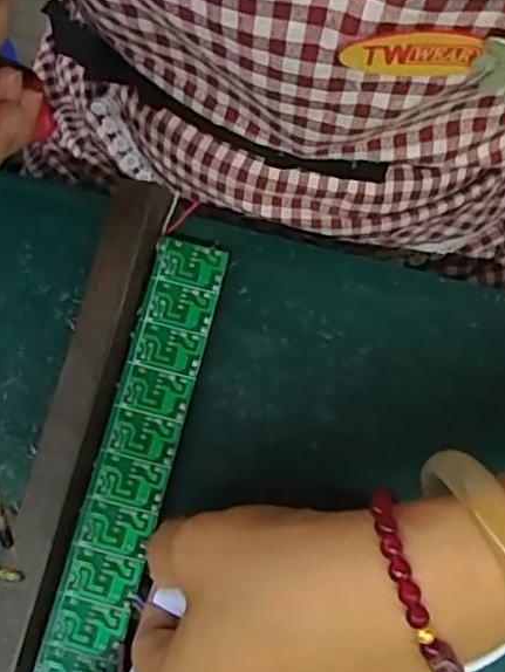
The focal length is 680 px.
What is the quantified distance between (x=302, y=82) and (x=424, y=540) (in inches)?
5.69

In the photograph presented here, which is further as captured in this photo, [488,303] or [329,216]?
[329,216]

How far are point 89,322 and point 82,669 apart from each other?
136mm

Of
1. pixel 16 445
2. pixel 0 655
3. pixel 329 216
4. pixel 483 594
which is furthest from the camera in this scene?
pixel 329 216

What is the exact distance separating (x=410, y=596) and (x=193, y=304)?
15.6 centimetres

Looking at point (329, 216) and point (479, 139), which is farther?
point (329, 216)

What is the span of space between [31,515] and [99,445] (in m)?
0.04

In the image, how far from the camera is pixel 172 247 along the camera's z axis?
0.973ft

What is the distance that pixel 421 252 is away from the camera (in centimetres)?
38.7

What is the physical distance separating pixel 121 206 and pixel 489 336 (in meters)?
0.17

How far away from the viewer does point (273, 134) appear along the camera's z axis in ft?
0.87

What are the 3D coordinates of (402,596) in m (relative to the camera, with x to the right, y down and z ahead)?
(0.039, 0.068, 0.178)

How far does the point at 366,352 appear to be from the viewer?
30.2 centimetres

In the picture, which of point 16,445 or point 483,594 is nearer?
point 483,594

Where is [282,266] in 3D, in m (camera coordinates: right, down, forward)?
(0.014, -0.032, 0.311)

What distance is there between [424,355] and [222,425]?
0.10 m

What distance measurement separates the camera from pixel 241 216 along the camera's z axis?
14.37 inches

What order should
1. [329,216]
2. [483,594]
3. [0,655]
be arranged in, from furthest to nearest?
[329,216] → [0,655] → [483,594]

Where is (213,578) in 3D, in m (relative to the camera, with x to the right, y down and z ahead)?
(-0.011, 0.072, 0.202)

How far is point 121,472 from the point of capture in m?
0.28

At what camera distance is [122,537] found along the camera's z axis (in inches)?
10.69

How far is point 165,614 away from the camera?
0.817 feet

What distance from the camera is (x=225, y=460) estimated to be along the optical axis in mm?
292
